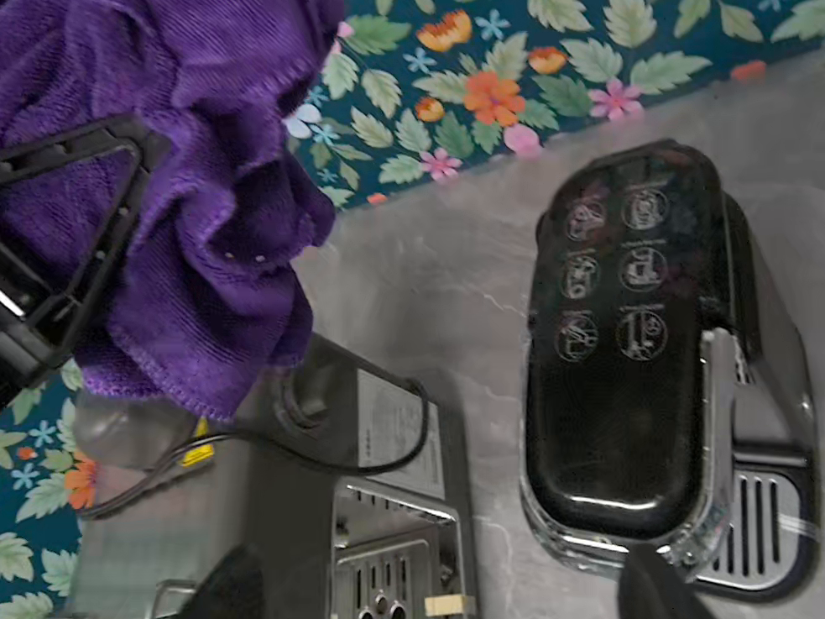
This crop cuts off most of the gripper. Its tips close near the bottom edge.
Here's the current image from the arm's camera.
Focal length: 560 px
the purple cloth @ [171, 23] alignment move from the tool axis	Left by 80 millimeters; up by 69 millimeters.
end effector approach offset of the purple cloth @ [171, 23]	122 millimeters.
